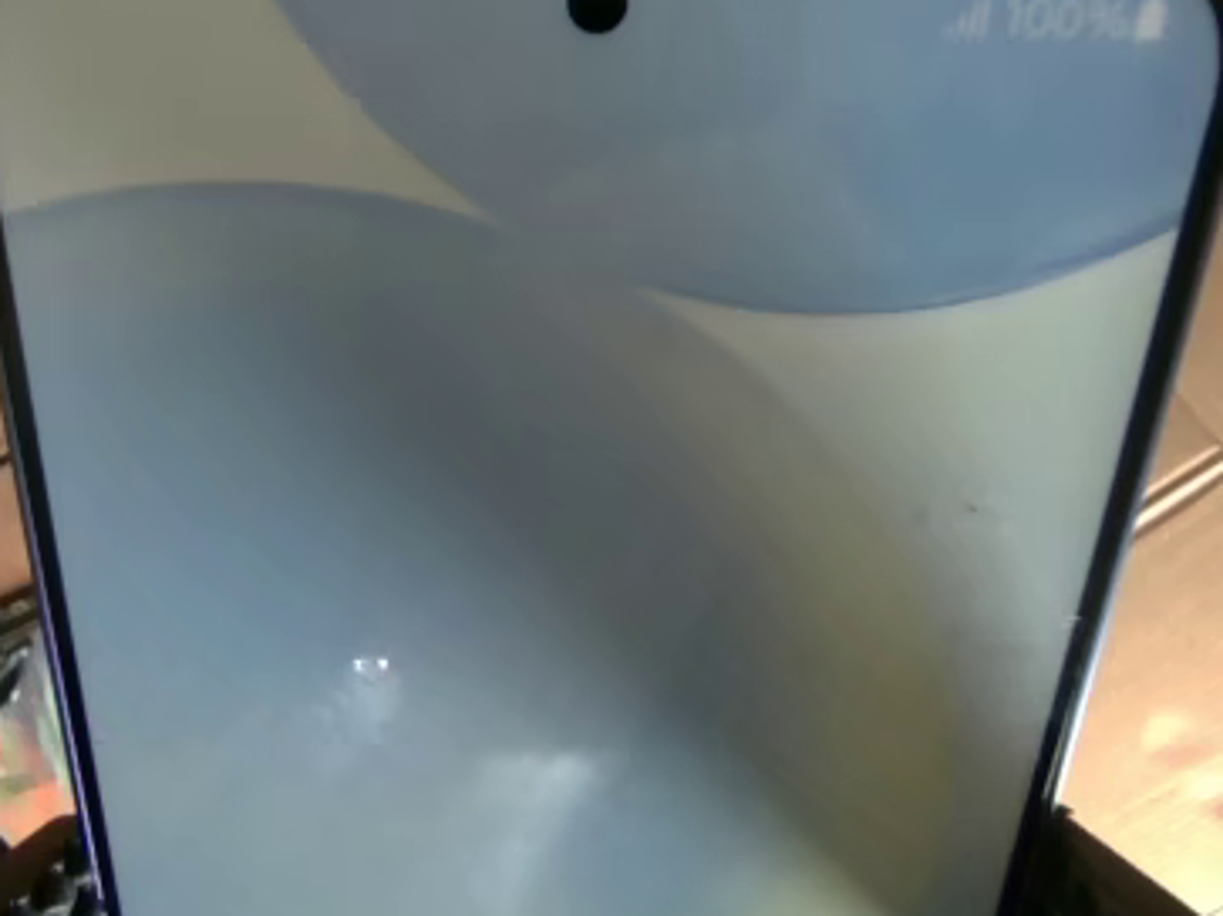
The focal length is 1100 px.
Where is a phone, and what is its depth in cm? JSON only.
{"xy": [594, 240], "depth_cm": 6.5}
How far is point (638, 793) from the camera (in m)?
0.081
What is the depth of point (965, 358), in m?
0.067
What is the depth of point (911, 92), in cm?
6.1
